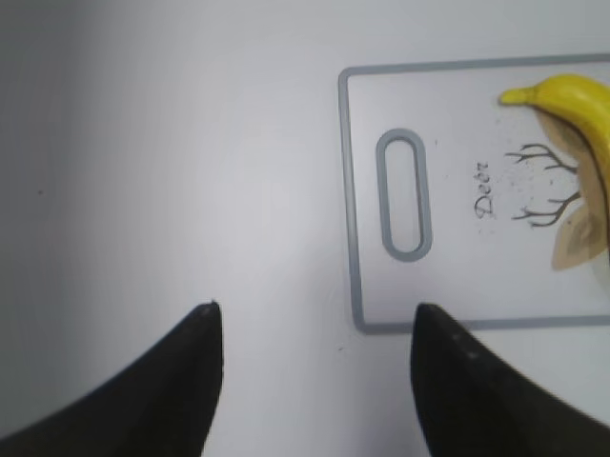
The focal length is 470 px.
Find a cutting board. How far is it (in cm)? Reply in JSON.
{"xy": [445, 195], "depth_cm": 38.5}
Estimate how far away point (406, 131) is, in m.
0.389
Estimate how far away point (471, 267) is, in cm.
38.0
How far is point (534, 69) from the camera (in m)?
0.392
